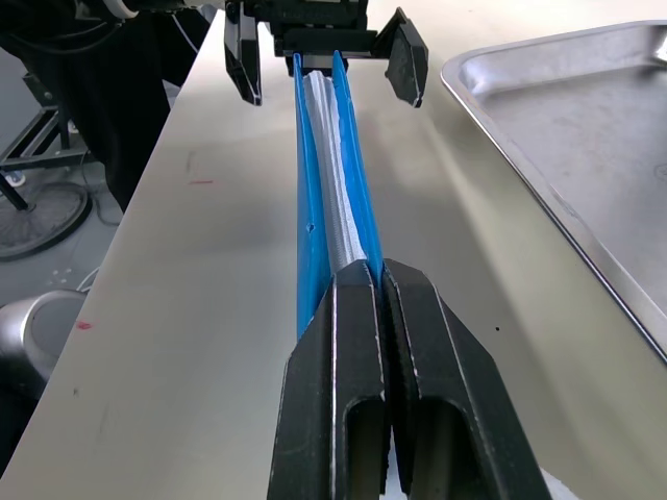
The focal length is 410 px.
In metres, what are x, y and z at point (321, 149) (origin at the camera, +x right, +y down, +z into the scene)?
(-0.004, -0.035, 0.152)

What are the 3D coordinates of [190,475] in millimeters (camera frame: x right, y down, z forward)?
(-50, 84, 144)

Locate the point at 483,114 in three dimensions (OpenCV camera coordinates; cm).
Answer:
(9.5, -8.0, 25.3)

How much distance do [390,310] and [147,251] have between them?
0.634ft

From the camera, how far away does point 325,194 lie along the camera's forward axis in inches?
5.32

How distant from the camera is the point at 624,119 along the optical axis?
27.2 cm

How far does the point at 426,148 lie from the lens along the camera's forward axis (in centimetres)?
26.6

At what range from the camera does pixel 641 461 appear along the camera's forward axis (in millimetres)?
130

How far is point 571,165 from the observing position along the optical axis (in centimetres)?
24.1

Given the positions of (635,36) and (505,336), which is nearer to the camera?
(505,336)

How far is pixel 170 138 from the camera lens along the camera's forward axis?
1.041 feet

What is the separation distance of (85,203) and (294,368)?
1587mm

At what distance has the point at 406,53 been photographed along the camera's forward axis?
0.222 m

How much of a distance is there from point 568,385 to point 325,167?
12.1 cm

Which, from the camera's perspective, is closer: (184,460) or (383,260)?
(383,260)

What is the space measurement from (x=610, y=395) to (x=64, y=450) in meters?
0.206

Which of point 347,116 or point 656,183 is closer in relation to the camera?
point 347,116

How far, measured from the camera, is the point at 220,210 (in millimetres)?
246

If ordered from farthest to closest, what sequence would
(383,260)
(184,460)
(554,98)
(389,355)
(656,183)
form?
(554,98)
(656,183)
(184,460)
(383,260)
(389,355)

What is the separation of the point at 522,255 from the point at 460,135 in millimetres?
112

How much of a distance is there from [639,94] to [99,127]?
0.877m

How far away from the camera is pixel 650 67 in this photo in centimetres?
31.4

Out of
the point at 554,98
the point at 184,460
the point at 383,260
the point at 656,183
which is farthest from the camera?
the point at 554,98
